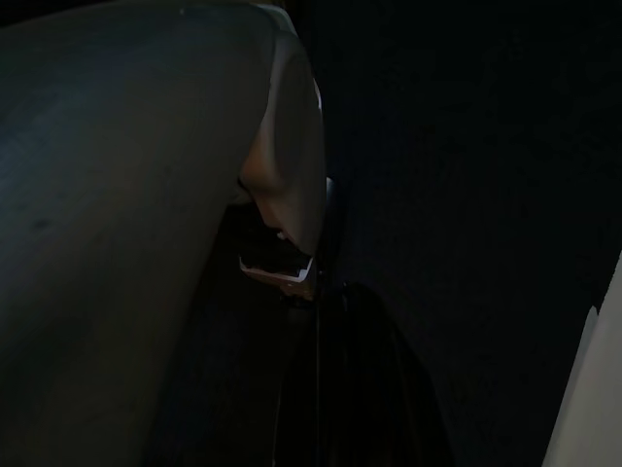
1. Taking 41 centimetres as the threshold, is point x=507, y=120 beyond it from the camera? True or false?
True.
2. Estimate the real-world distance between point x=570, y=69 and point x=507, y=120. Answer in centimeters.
My estimate is 10.1 centimetres.
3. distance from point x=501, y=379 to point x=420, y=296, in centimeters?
Estimated: 14.3 centimetres.
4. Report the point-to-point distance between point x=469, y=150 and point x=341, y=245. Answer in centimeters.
They're about 21.2 centimetres apart.
